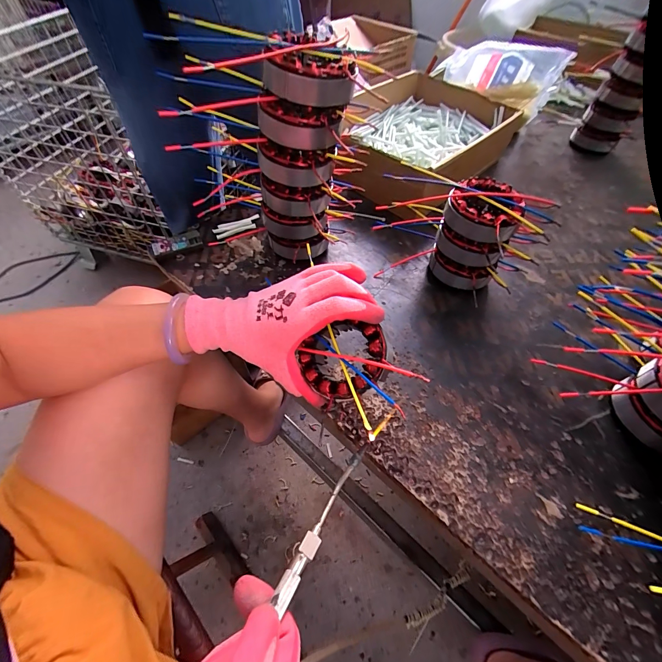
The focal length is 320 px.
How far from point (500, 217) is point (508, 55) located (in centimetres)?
50.3

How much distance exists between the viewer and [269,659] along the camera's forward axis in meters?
0.173

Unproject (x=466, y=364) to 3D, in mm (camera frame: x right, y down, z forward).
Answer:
(161, 39, 373)

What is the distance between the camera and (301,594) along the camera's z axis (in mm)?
675

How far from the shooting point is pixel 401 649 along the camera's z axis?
2.060ft

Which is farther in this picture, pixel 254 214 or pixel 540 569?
pixel 254 214

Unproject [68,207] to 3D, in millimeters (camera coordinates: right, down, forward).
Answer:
(-860, -406, 1035)

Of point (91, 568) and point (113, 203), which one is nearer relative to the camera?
point (91, 568)

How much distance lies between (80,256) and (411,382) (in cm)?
142.5

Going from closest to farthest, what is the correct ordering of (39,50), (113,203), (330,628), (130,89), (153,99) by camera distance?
(153,99) < (130,89) < (330,628) < (113,203) < (39,50)

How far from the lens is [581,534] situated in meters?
0.277

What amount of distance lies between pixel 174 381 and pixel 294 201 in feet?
0.857

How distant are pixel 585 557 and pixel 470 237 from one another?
1.054 feet

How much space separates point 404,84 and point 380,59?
923mm

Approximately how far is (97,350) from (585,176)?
855 millimetres

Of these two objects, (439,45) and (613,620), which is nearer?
(613,620)

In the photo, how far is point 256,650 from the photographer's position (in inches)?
6.75

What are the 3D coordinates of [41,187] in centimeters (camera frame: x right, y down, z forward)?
(-91.6, -45.5, 100.1)

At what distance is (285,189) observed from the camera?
36.0 centimetres

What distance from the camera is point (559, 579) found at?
0.259 meters

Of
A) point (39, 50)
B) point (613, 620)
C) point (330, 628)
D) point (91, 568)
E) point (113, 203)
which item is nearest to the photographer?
point (613, 620)

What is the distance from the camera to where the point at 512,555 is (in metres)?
0.267

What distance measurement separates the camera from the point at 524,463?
1.024 ft
